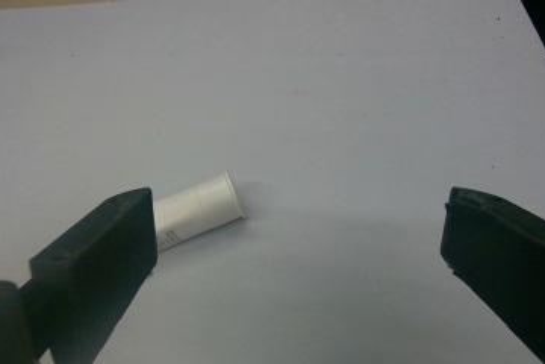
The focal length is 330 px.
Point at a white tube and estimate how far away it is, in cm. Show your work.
Location: (205, 207)
Endpoints: (185, 190), (201, 231)
Span in pixels = √((201 − 185)² + (231 − 190)²) = 44 px
True span ≈ 2.2 cm
Depth = focal length × true span ÷ span in pixels = 330 × 2.2 ÷ 44 = 16.5 cm
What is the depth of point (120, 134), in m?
0.24
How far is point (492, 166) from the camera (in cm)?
17.8
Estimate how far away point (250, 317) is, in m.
0.15
